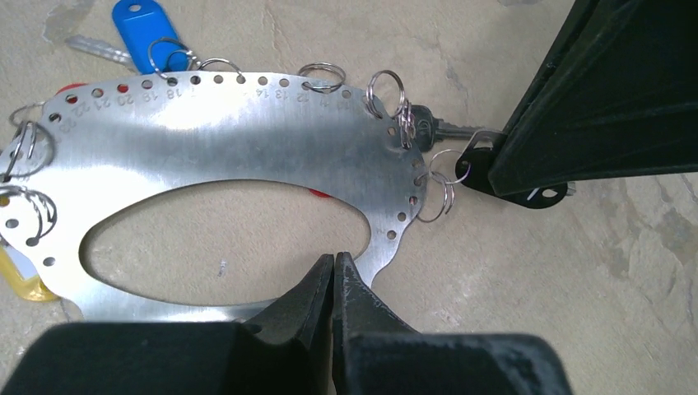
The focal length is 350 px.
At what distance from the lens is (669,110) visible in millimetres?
104

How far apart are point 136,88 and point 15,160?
0.052 metres

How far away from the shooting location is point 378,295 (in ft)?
0.504

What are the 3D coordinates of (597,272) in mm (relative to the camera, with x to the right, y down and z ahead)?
(123, 36, 177)

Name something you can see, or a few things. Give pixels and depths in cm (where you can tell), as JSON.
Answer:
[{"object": "black-headed key", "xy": [428, 125], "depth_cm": 17.5}, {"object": "keyring", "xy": [241, 69]}, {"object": "blue tag", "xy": [148, 33], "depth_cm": 16.1}, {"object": "thin black tag", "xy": [527, 195], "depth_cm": 15.6}, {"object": "yellow tag", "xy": [20, 280], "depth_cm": 12.9}]

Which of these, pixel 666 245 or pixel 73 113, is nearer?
pixel 73 113

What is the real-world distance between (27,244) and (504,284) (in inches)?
7.75

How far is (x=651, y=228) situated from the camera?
190mm

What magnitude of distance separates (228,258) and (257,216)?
21 millimetres

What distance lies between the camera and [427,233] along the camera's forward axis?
16.5 cm

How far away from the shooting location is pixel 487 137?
15.6cm

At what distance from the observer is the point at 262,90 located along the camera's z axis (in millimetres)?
160

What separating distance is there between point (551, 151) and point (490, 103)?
70 millimetres

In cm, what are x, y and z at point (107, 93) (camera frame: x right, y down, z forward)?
(-10.3, -4.5, 14.6)

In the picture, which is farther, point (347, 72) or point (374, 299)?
point (347, 72)

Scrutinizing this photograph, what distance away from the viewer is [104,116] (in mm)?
144

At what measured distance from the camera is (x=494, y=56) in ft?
0.657

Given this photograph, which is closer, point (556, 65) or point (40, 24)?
point (556, 65)
